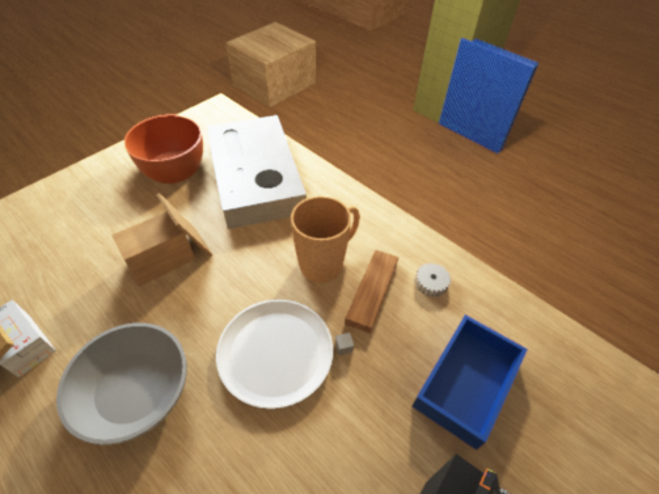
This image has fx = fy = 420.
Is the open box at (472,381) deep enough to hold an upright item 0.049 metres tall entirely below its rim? no
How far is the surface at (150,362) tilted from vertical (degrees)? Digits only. 89
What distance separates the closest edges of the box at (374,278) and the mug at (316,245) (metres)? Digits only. 0.034
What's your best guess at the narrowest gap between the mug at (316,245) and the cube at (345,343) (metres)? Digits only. 0.092
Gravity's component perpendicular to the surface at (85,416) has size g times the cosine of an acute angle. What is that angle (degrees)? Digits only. 37
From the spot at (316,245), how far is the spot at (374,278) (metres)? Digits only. 0.111
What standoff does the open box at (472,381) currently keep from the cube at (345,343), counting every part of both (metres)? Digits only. 0.094
